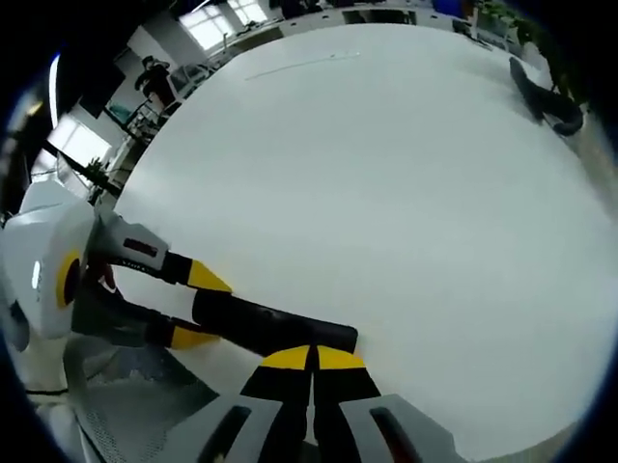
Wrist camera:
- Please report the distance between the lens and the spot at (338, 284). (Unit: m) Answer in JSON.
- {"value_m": 0.147}
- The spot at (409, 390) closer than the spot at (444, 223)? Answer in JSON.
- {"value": true}
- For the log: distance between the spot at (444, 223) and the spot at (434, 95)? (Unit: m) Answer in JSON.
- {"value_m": 0.195}
